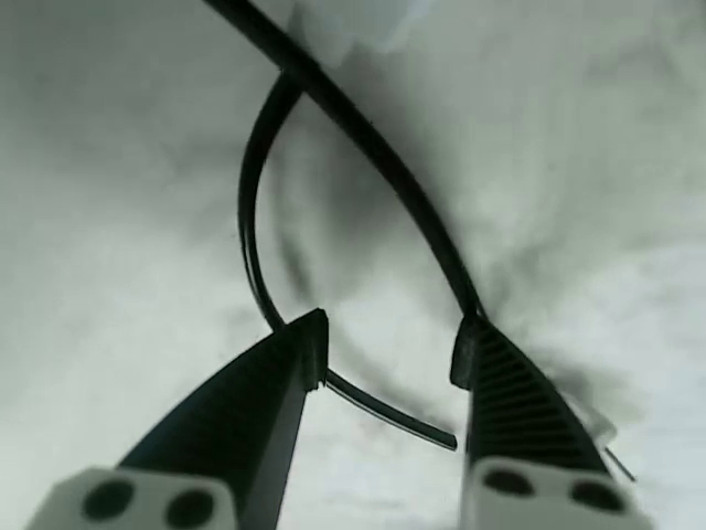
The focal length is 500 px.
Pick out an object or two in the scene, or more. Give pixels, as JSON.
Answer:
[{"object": "thick black cord", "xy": [364, 144]}]

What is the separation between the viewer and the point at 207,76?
10.4 cm

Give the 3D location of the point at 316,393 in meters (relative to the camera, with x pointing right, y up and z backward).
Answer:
(-0.009, -0.039, -0.143)

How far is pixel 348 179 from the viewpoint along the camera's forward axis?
113 mm

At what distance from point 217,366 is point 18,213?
63 mm

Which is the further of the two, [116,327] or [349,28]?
[116,327]

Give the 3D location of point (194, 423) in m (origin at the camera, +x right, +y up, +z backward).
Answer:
(-0.027, -0.030, -0.090)

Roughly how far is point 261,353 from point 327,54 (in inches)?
2.53

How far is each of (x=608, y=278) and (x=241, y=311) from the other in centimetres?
9.0

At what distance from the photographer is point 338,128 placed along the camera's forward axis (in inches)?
4.24

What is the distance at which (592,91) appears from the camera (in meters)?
0.10

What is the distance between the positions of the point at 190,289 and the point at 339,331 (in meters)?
0.04

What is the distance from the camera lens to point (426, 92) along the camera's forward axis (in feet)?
0.33

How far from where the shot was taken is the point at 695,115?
98 millimetres

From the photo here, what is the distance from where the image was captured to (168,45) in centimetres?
10.1

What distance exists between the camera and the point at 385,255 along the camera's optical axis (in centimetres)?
12.1

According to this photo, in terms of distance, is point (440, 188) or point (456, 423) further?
point (456, 423)

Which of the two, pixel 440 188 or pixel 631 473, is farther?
pixel 631 473
